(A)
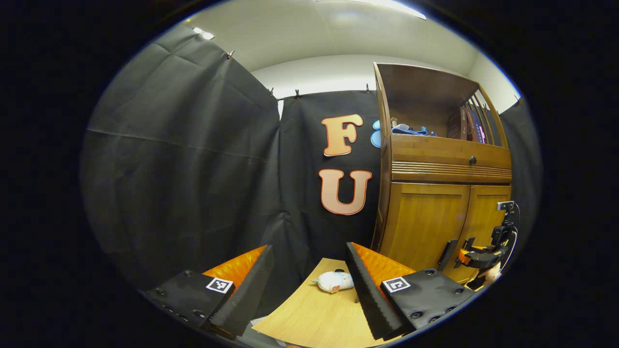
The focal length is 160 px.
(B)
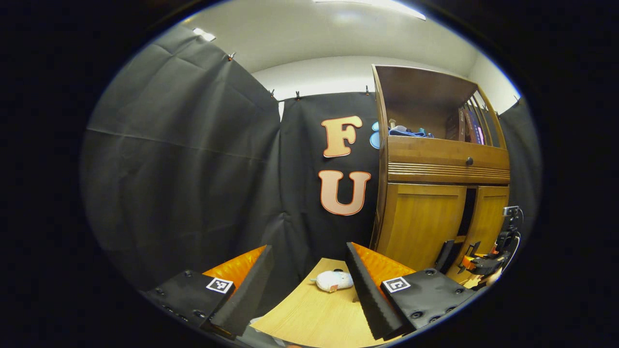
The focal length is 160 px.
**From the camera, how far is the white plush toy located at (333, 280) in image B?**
That's 0.541 m.

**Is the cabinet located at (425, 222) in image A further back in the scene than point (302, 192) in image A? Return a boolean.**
false

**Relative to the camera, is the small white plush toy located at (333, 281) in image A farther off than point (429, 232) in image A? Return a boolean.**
true

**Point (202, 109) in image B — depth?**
Roughly 0.469 m.

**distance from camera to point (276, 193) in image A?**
1.021 m from the camera.

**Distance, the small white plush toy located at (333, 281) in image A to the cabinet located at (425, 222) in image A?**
Approximately 0.483 m.

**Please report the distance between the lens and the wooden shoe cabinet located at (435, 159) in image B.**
Somewhere near 0.342 m.

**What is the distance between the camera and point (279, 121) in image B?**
I'd say 1.172 m.

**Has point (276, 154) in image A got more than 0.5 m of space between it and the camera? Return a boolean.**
true

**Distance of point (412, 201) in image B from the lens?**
About 0.369 m.

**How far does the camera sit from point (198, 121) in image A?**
Estimated at 0.451 m.

